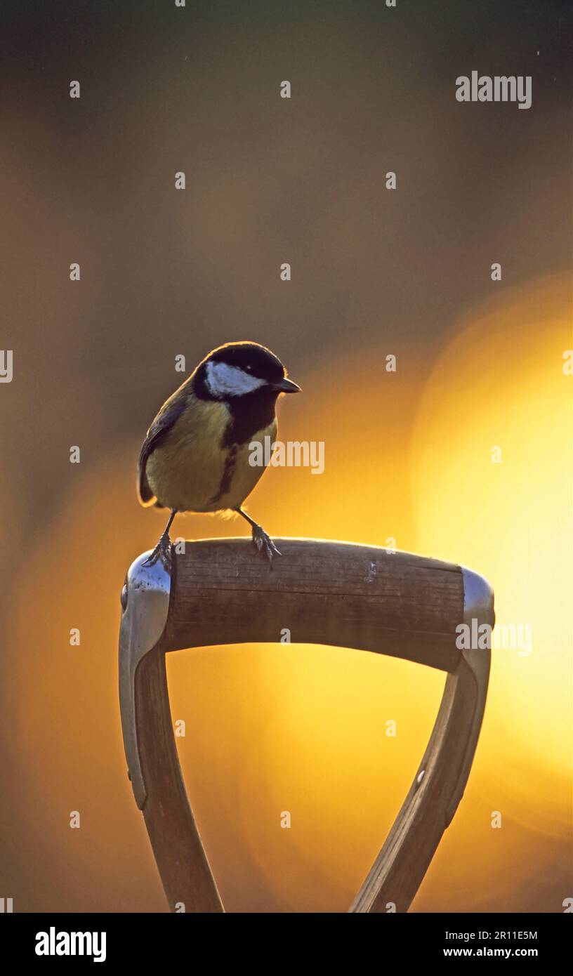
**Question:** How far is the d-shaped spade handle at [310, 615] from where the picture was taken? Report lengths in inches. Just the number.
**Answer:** 14.2

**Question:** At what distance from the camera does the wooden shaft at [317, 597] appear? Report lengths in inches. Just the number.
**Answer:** 14.2

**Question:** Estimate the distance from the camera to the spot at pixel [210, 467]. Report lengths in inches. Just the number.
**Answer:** 19.7

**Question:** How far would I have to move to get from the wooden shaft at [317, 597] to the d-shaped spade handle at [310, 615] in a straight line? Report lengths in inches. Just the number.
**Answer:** 0.2

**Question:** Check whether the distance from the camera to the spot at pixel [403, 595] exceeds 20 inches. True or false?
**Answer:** false

